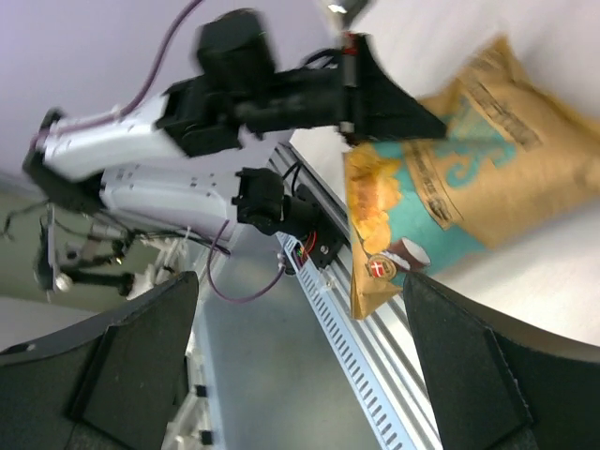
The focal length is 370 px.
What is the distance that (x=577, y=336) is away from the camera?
0.914 feet

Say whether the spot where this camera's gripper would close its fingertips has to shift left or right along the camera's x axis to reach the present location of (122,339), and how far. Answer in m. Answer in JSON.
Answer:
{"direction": "left", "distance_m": 0.042}

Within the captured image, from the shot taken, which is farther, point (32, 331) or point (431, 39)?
point (32, 331)

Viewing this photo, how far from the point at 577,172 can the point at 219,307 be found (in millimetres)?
774

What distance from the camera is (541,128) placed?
0.264 meters

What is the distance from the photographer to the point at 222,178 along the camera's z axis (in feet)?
1.792

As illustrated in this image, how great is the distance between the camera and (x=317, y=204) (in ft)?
2.074

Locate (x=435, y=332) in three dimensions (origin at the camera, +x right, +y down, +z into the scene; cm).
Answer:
(4.1, 3.2, 11.2)

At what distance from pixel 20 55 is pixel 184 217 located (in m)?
0.424

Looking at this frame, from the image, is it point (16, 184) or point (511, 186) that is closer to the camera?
point (511, 186)

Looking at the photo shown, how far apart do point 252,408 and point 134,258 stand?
1.141 m

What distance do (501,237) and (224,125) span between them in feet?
0.927

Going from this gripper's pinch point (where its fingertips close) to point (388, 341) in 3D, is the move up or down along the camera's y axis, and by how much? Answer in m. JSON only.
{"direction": "down", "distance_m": 0.112}

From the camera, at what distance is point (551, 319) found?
0.296 meters

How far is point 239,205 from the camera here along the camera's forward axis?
0.530 m

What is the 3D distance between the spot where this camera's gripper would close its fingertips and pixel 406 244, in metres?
0.202

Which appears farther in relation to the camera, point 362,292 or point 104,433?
point 362,292

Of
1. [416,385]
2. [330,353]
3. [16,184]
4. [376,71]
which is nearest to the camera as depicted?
[376,71]

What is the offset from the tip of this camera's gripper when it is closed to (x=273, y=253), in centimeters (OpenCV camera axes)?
(-5.9, 2.9, 58.0)

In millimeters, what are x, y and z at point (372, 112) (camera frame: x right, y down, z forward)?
(67, -112, 354)

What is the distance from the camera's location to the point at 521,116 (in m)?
0.280

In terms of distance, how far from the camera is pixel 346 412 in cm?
45.0

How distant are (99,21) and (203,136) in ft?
1.468

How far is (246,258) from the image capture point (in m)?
0.834

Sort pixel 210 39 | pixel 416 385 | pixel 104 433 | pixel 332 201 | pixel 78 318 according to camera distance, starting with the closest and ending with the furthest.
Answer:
pixel 104 433 → pixel 210 39 → pixel 416 385 → pixel 332 201 → pixel 78 318

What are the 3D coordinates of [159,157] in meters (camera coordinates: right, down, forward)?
(-0.169, -0.083, 0.429)

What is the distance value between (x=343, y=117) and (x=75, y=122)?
1.135 ft
